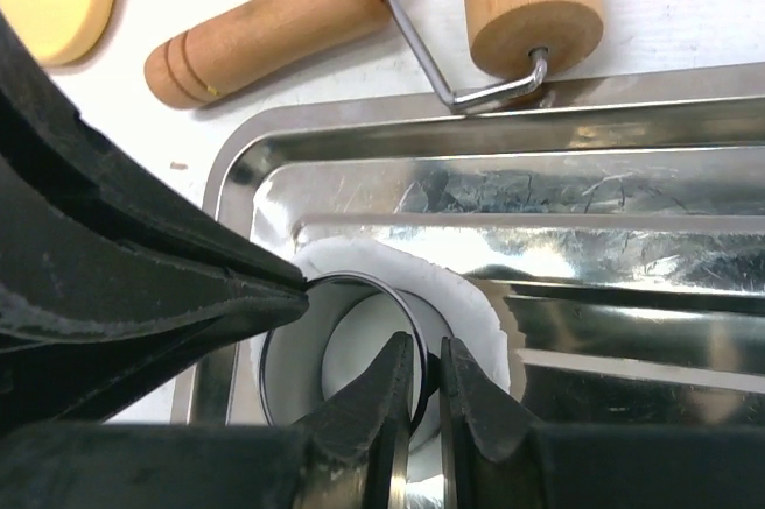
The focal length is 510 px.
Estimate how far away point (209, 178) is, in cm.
22.5
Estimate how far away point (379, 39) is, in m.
0.20
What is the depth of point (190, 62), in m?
0.20
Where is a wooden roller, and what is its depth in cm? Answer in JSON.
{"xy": [513, 26], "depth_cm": 14.5}
